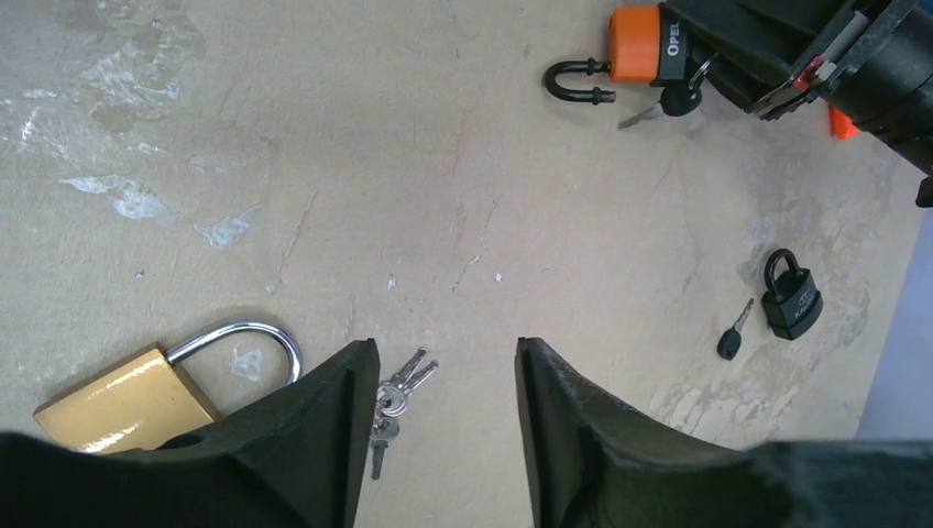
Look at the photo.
Prompt: Compute the depth of the thin key located at (x=646, y=114) in camera coordinates. Reply in plain English.
Response: Seen from the camera, the thin key located at (x=646, y=114) lies at a depth of 330mm.

Prompt: gripper to the thin key located at (x=646, y=114): go left or go right? Reply in plain English.
Response: To center on the thin key located at (x=646, y=114), the arm must translate right.

Prompt: In which direction and by how much should the end effector translate sideways to align with the small black padlock located at (x=791, y=301)? Reply in plain English.
Response: Relative to the jaws, the side-to-side position of the small black padlock located at (x=791, y=301) is 304mm right.

